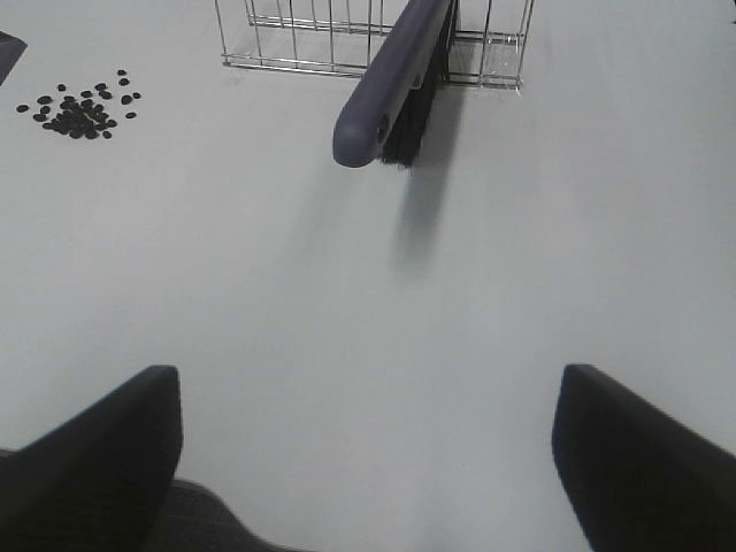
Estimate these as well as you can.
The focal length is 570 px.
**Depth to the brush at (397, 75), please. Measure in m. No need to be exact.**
Around 0.36 meters.

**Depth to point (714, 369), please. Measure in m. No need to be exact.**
Around 0.38 meters.

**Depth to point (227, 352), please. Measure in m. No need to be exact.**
Around 0.39 meters.

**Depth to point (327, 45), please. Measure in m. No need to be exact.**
Around 0.61 meters.

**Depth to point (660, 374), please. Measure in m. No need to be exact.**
Around 0.38 meters.

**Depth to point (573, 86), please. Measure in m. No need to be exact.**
Around 0.57 meters.

